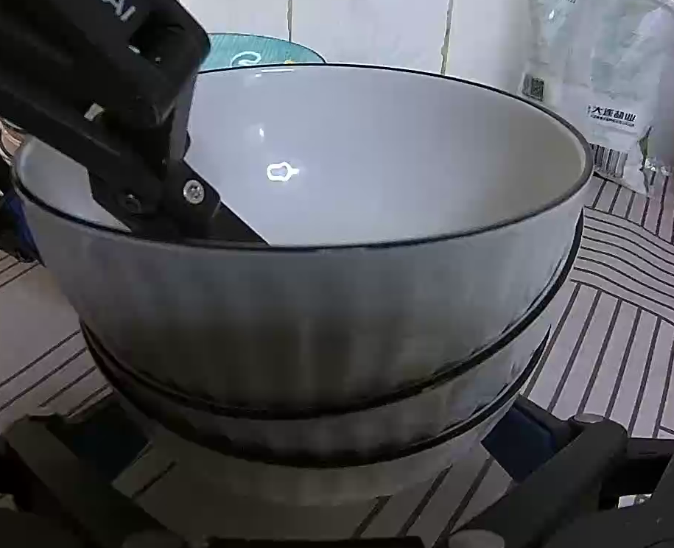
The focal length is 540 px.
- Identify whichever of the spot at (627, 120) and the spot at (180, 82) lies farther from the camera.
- The spot at (627, 120) is the farther one.
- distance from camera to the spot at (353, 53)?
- 17.2 inches, roughly.
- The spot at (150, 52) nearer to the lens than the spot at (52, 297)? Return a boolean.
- true
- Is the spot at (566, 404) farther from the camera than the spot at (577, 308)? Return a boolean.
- false
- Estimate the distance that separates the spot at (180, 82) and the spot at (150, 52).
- ~0.3 inches
